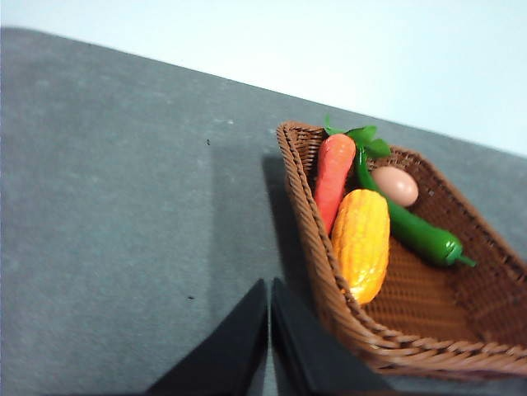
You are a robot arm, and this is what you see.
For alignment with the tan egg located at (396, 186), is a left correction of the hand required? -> No
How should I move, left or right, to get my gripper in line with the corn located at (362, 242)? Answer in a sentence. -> In the photo, the corn located at (362, 242) is found to the right of the gripper.
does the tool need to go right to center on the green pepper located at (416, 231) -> Yes
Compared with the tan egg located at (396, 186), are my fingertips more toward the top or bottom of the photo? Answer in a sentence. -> The fingertips are closer to the bottom edge than the tan egg located at (396, 186).
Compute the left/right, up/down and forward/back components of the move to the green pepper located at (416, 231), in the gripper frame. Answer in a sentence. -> In the gripper's own frame, the offset from the fingertips to the green pepper located at (416, 231) is 14.0 centimeters right, 8.5 centimeters down and 22.3 centimeters forward.
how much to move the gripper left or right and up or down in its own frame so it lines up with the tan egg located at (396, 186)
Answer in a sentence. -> Aligning the claw with the tan egg located at (396, 186) in the tool frame takes 14.0 centimeters right and 6.3 centimeters down.
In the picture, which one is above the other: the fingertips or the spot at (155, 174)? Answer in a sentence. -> The spot at (155, 174) appears above the fingertips in the picture.
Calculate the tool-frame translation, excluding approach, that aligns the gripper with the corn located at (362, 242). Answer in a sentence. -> The sideways and vertical offset from the gripper's axis to the corn located at (362, 242) is 6.9 centimeters right and 5.9 centimeters down.
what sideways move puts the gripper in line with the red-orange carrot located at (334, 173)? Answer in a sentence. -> Taken left-right from the claw, the red-orange carrot located at (334, 173) is located 6.4 centimeters right.
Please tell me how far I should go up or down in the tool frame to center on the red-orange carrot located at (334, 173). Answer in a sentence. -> For the arm to point straight at the red-orange carrot located at (334, 173), its up/down shift in the end effector's frame is 3.7 centimeters down.
